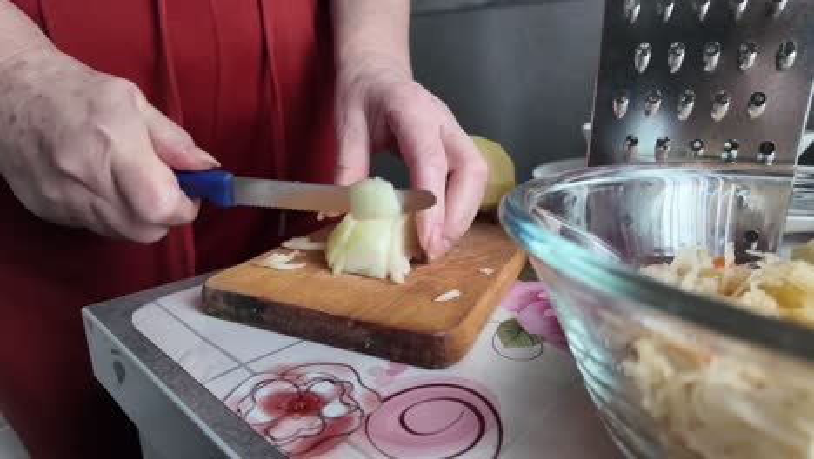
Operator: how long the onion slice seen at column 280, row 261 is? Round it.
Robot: The longest visible dimension of the onion slice seen at column 280, row 261 is 0.03 meters.
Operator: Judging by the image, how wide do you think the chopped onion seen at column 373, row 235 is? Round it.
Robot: To grasp the chopped onion seen at column 373, row 235, the gripper must open about 0.06 meters.
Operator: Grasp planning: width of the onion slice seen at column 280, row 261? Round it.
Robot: From the image, the width of the onion slice seen at column 280, row 261 is estimated at 0.01 meters.
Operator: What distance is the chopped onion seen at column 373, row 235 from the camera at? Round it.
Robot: The estimated depth of the chopped onion seen at column 373, row 235 from the camera is 0.61 meters.
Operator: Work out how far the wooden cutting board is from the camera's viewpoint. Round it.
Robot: The camera depth at the wooden cutting board is 0.57 meters.
